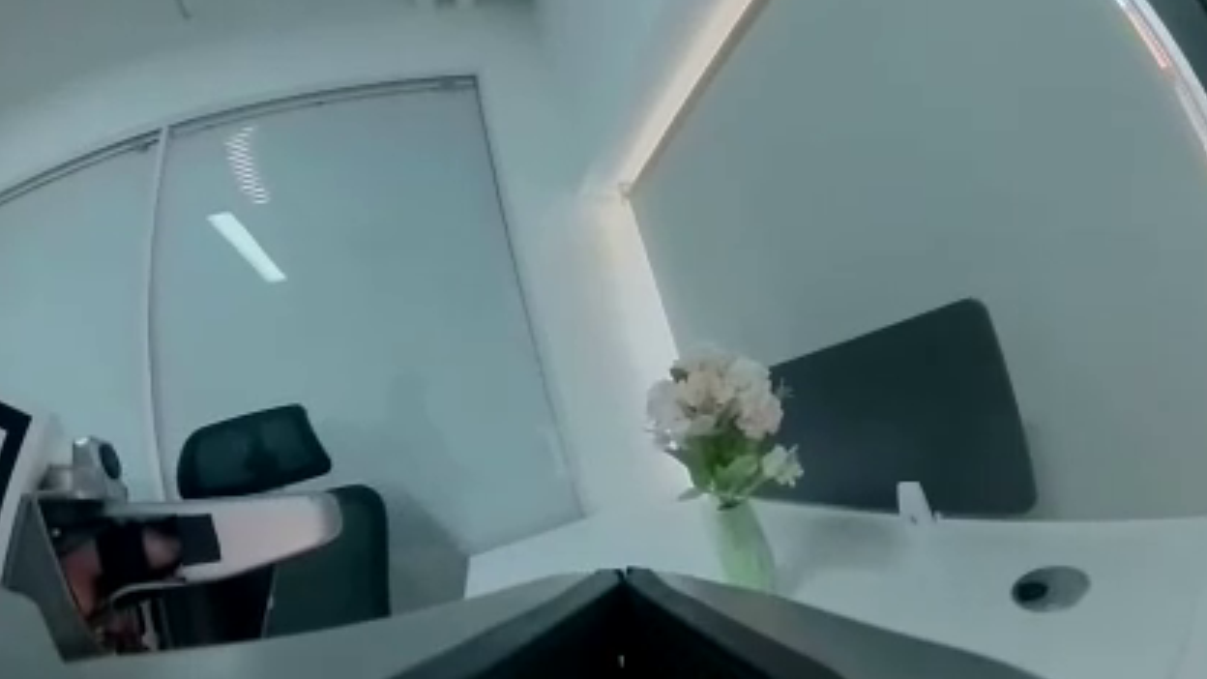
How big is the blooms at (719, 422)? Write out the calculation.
Physical size ≈ 14.1 cm
Endpoints: (694, 355), (747, 496)
Apparent size = √((747 - 694)² + (496 - 355)²) = 151 px
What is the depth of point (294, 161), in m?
1.122
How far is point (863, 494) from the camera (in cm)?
56.7
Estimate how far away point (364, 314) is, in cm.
112.5
